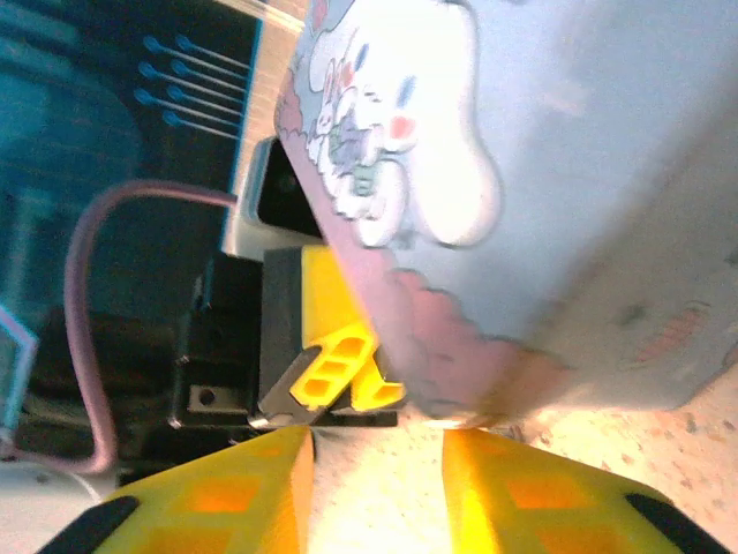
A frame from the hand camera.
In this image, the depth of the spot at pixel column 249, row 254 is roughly 20.9 centimeters.
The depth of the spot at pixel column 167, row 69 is 63.5 centimeters.
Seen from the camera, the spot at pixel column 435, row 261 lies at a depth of 8.2 centimeters.
